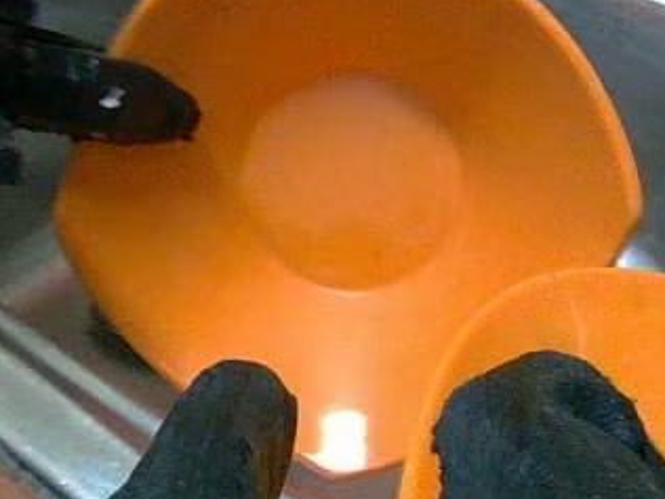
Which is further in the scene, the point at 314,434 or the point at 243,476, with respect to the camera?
the point at 314,434

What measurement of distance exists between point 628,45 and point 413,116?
179mm

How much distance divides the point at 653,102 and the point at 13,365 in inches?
14.70

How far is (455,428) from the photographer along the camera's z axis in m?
0.099

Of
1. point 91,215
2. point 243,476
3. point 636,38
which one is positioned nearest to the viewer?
point 243,476

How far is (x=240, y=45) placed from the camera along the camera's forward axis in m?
0.325

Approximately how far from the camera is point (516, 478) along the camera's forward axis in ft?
0.257

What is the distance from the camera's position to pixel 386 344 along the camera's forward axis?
0.349 m

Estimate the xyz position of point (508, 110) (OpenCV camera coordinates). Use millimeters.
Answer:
(64, -50, 317)

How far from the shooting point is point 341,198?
1.163 feet

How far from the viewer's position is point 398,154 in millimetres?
346

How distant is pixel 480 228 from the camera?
1.116 ft

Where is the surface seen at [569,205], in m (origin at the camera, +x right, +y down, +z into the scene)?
(0.084, -0.015, 0.309)

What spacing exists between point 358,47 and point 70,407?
7.52 inches

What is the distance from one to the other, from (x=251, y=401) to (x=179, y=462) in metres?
0.017

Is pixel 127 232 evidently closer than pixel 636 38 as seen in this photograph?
Yes

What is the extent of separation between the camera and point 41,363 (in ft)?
0.668

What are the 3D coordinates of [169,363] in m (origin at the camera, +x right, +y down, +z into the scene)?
(-0.066, 0.046, 0.340)

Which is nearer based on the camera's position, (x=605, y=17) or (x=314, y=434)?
(x=314, y=434)

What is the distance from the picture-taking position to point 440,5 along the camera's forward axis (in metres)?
0.303

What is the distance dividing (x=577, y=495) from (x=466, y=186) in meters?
0.276

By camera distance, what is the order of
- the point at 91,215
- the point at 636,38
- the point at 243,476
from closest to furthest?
the point at 243,476, the point at 91,215, the point at 636,38

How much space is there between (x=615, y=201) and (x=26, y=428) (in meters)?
0.203
